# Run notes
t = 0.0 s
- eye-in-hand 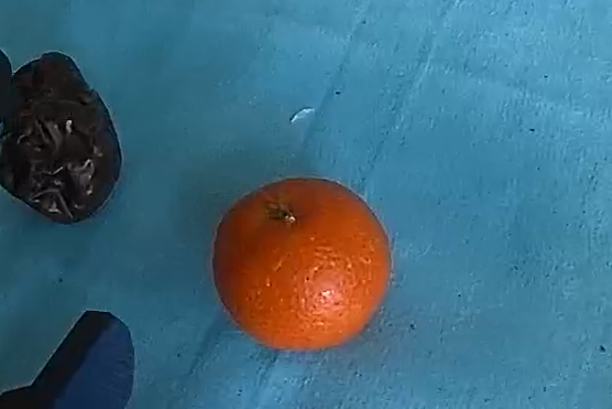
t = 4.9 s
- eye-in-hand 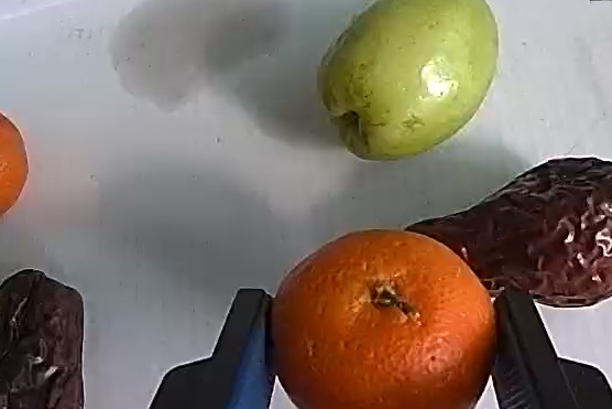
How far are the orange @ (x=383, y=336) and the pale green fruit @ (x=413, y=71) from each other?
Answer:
2.6 inches
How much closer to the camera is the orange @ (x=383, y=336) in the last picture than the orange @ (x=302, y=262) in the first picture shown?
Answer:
1.2 inches
